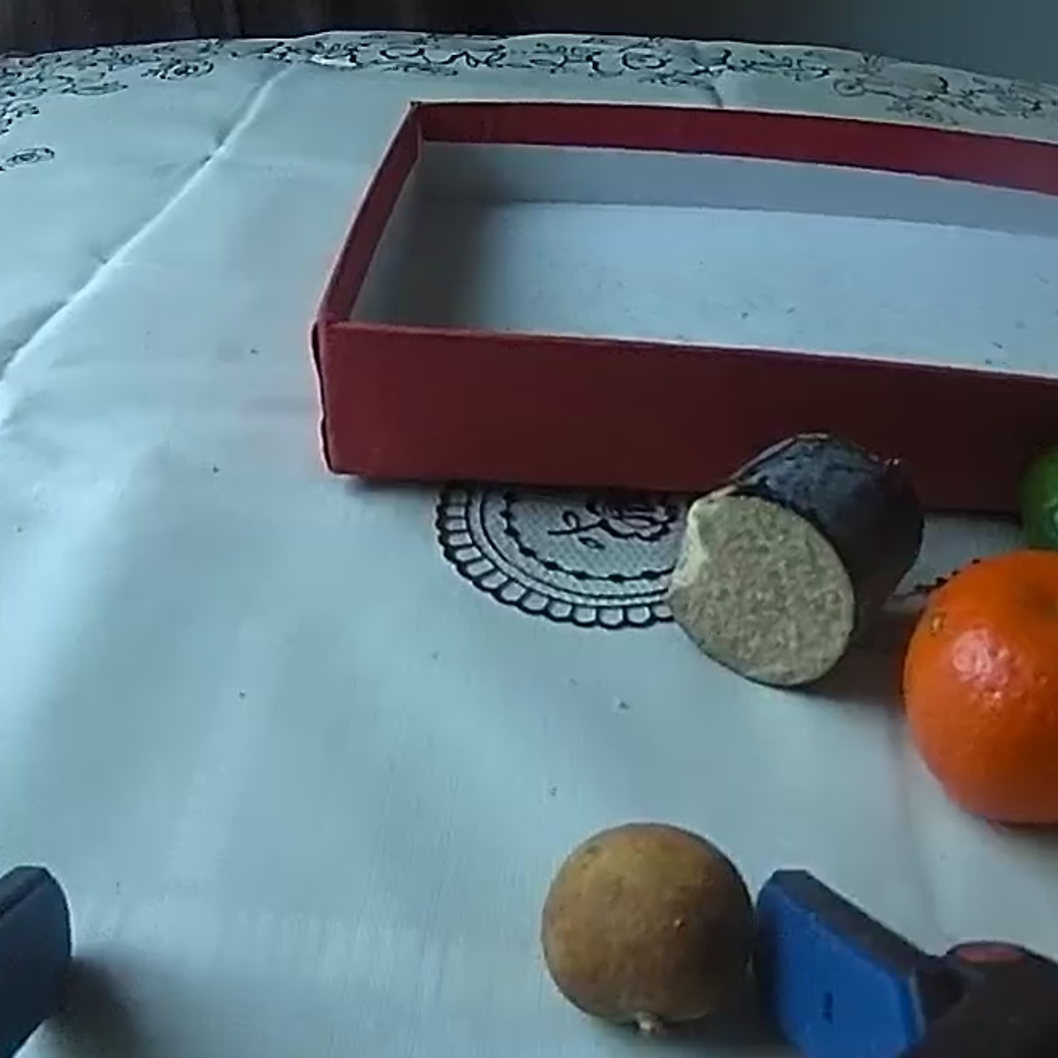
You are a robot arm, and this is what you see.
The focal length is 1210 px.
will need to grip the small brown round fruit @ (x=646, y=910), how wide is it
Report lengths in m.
about 0.026 m

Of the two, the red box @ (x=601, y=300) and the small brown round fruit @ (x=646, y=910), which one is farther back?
the red box

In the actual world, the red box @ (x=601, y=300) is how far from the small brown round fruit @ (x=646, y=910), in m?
about 0.215 m

